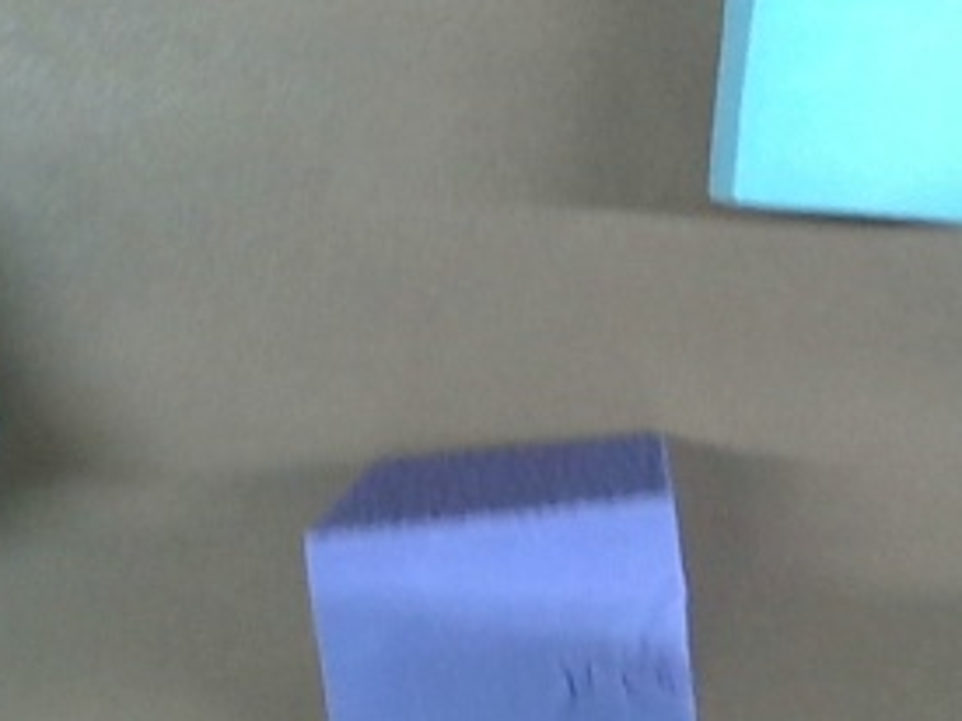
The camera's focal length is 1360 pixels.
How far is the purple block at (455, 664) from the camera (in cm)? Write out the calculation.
True span ≈ 5.9 cm
Endpoints: (322, 680), (690, 638)
Apparent span = √((690 − 322)² + (680 − 638)²) = 370 px
Distance = focal length × true span / apparent span = 1360 × 5.9 / 370 = 21.7 cm
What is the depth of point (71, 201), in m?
0.268
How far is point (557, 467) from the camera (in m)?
0.250
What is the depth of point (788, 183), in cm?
21.1
